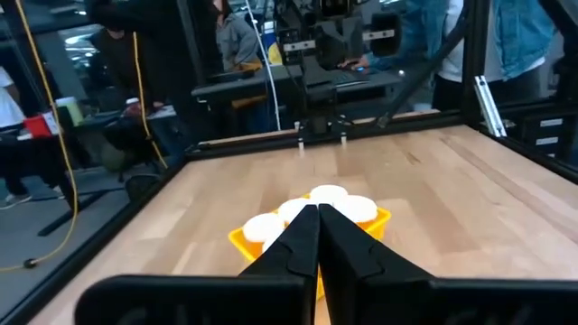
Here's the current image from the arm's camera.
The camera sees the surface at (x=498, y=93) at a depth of 78.6 cm.
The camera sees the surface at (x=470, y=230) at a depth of 35.3 cm.
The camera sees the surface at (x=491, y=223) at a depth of 35.9 cm.
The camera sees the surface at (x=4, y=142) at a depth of 227.1 cm.
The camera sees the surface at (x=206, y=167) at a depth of 72.2 cm.
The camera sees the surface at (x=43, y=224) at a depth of 272.1 cm.
